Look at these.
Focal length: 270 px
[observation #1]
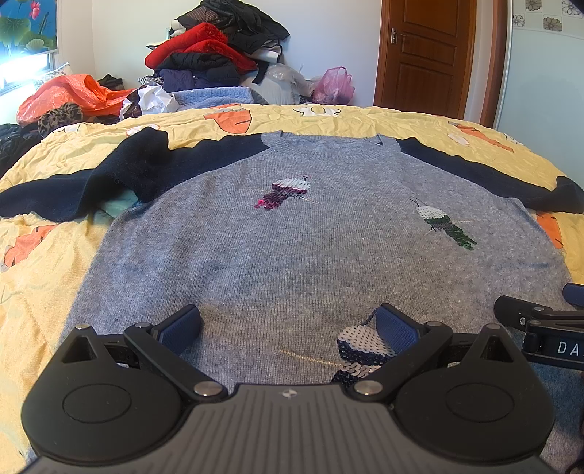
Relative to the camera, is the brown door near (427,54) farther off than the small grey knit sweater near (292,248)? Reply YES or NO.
YES

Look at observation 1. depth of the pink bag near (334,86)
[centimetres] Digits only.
172.5

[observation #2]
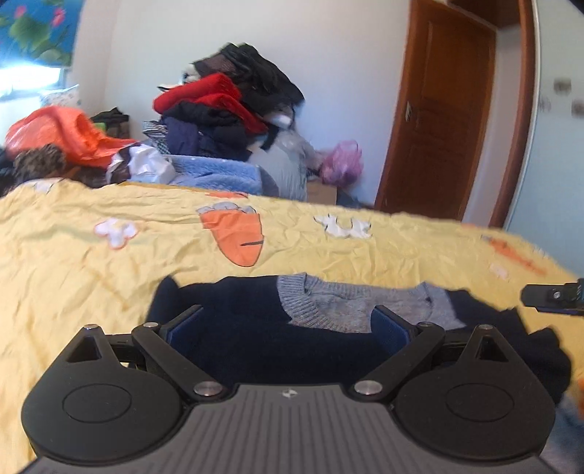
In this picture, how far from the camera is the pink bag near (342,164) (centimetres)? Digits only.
183.0

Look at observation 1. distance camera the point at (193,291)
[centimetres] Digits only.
15.3

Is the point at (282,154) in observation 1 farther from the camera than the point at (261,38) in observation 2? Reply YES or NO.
NO

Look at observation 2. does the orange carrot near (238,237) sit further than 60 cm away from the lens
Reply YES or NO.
NO

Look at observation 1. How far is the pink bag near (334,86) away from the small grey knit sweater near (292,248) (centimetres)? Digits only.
193.8

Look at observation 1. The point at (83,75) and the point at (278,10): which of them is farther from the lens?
point at (278,10)

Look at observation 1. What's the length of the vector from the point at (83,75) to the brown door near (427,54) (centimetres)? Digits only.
240.5

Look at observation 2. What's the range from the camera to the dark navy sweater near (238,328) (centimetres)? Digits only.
21.1

